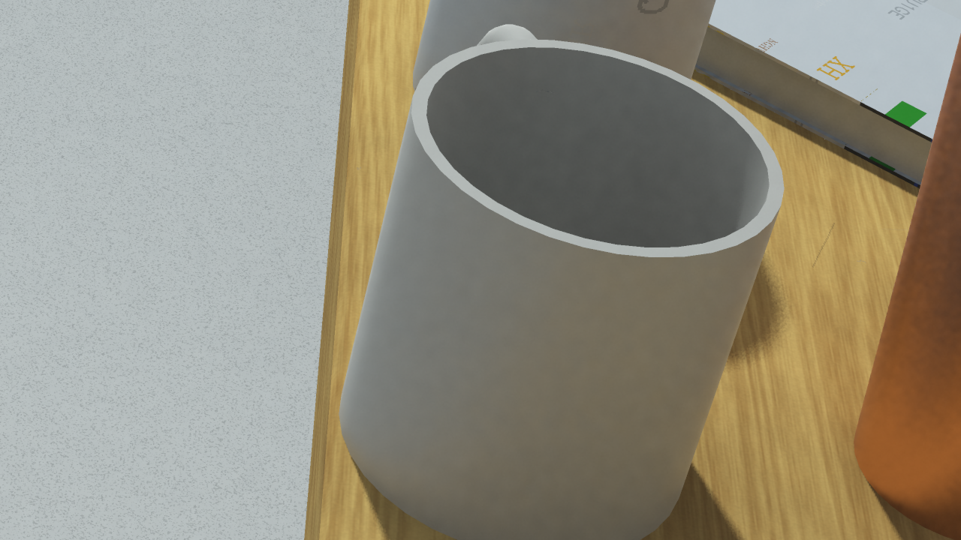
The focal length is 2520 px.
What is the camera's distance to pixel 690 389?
1.616ft

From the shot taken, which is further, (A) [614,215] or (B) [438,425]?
(A) [614,215]

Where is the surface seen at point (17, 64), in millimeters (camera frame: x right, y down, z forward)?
(-402, -179, 2194)

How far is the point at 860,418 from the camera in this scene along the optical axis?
55.5 centimetres

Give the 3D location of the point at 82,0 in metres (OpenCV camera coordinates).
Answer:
(-0.363, -0.246, 2.304)

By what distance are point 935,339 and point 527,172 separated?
92 millimetres

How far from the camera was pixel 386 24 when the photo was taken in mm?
662

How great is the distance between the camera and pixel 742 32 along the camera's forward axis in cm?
67.0

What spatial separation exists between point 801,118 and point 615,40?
0.317 ft

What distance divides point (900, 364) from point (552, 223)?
3.14 inches

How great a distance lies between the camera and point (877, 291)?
24.02 inches

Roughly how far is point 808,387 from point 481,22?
0.377 ft

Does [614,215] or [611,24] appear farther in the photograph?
[611,24]

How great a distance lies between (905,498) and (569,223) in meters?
0.093

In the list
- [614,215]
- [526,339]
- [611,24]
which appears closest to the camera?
[526,339]

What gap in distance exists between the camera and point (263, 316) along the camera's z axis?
1.979 metres

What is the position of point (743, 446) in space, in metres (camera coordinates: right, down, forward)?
(0.057, 0.038, 0.549)

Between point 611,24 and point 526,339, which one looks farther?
point 611,24

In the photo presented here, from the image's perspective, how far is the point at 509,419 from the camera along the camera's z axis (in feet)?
1.589

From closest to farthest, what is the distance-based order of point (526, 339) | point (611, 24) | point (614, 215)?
1. point (526, 339)
2. point (614, 215)
3. point (611, 24)

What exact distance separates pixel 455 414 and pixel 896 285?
0.348ft

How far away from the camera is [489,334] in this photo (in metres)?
0.476

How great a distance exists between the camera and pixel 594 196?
538mm
